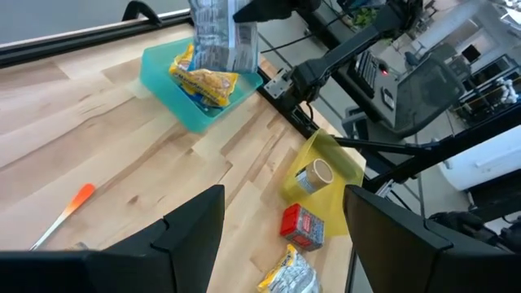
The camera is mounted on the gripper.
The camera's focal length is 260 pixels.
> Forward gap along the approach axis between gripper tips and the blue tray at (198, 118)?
Roughly 408 mm.
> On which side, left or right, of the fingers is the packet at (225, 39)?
That's left.
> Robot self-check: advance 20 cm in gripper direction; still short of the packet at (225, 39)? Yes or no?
yes
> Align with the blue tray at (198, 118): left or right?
From what I can see, left.
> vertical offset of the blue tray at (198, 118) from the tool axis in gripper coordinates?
The gripper should go 64 mm down.
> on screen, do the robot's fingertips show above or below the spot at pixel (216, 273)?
In the photo, the robot's fingertips are above the spot at pixel (216, 273).
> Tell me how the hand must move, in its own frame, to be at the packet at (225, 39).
Move the gripper 67 mm left, 75 mm up and 319 mm forward.
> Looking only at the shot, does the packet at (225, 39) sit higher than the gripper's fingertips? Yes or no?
Yes.
